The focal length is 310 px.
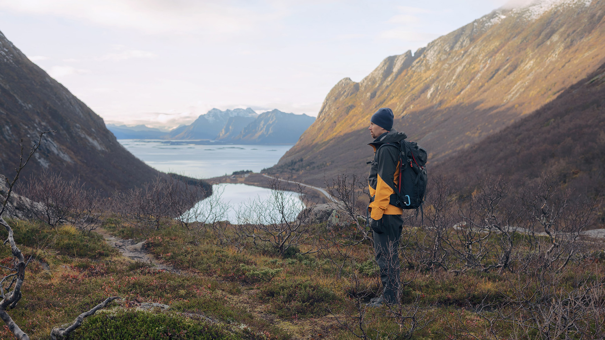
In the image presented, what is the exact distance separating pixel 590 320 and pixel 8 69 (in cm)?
11018

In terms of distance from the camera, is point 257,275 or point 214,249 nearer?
point 257,275

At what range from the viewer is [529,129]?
4072cm

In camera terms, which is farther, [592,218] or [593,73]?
[593,73]

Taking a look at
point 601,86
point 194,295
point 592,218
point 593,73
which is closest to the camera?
point 194,295

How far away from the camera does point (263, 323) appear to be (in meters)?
4.77

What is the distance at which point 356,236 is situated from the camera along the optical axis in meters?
11.4

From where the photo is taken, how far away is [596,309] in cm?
307

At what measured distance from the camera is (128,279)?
615cm

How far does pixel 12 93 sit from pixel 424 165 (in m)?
100

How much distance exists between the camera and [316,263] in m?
8.17

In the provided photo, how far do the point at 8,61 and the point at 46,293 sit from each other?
10512 centimetres

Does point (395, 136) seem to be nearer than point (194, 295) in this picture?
Yes

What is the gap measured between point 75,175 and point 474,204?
79758 mm

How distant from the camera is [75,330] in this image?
3654mm

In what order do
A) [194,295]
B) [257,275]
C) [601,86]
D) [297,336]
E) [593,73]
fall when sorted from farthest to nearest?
1. [593,73]
2. [601,86]
3. [257,275]
4. [194,295]
5. [297,336]

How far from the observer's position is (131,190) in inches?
722

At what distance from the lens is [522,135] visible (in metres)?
40.3

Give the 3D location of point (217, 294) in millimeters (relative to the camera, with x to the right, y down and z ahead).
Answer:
(-1577, 2329, 5734)

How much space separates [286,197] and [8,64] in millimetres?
103472

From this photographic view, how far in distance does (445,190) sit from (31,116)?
9565 centimetres

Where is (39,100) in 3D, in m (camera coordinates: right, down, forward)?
(-68.41, -18.14, 79.94)

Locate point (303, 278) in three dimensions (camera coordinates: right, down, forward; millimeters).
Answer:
(17, 2317, 6566)
